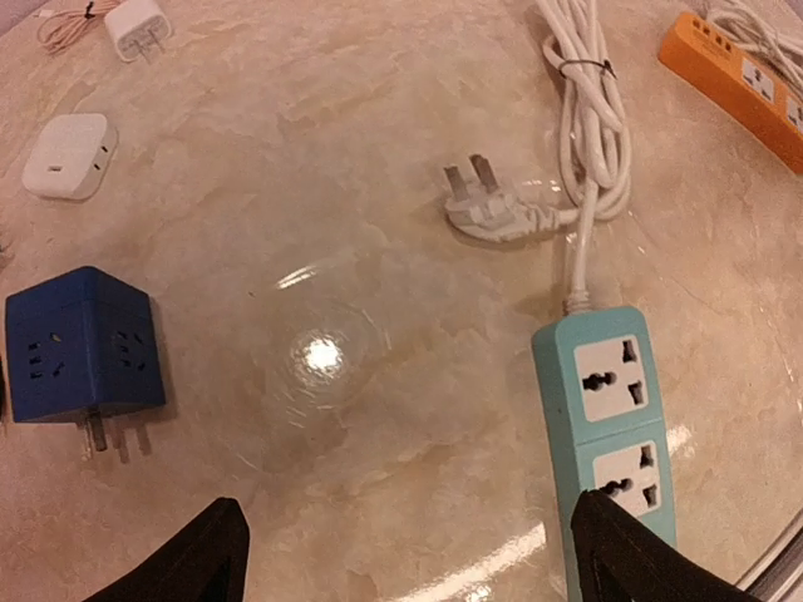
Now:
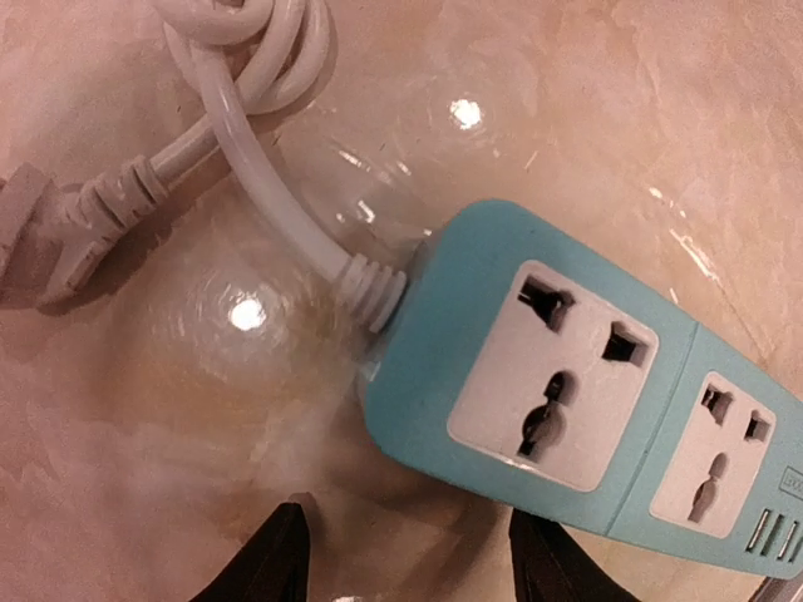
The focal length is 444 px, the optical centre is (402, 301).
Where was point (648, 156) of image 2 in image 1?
[749, 267]
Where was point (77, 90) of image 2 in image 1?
[527, 156]
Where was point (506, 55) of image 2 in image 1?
[701, 211]
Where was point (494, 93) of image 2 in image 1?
[696, 227]
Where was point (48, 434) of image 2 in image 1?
[491, 316]
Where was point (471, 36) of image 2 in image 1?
[690, 199]
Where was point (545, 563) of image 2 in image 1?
on the gripper
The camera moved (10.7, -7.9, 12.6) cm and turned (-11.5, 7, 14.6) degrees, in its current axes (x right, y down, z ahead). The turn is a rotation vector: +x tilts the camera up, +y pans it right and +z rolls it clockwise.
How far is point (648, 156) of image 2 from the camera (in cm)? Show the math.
Same point in image 1: (749, 267)
Lens distortion: too large to triangulate
Estimated depth ~ 11.3 cm
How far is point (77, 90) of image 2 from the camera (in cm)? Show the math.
Same point in image 1: (527, 156)
Lens distortion: too large to triangulate
Estimated depth ~ 9.3 cm
